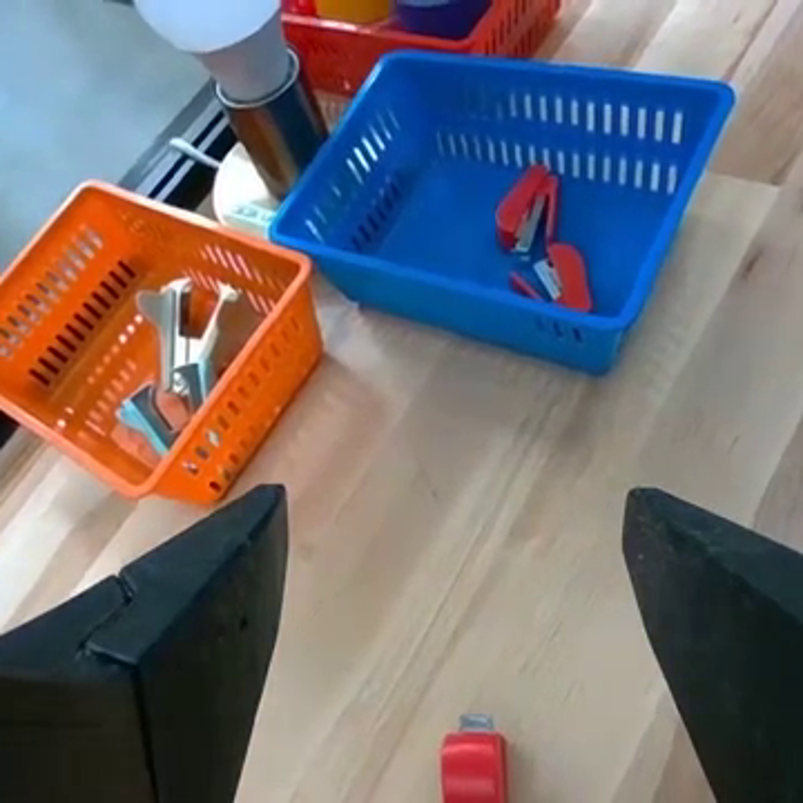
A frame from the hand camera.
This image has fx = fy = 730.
**Question:** In the image from the wrist camera, what shift lines the gripper up on the blue basket seen at (x=511, y=190)? A rough figure will do. Reply in plain English.
**Answer:** The lateral and vertical move bringing the gripper in line with the blue basket seen at (x=511, y=190) is 4 cm to the right and 4 cm up.

**Question:** How much farther forward along the gripper's axis is the blue basket seen at (x=511, y=190) than the fingertips? A rough figure will do. Reply in plain English.
**Answer:** The approach-axis offset between the TCP and the blue basket seen at (x=511, y=190) is 24 cm.

**Question:** Does the TCP fall short of the orange basket seen at (x=132, y=335) after 17 cm along its heading? Answer yes or no.
**Answer:** Yes.

**Question:** Is the orange basket seen at (x=132, y=335) left or right of the gripper, and by how much? A rough figure will do. Reply in plain English.
**Answer:** With respect to the gripper tips, the lateral displacement of the orange basket seen at (x=132, y=335) is 14 cm to the left.

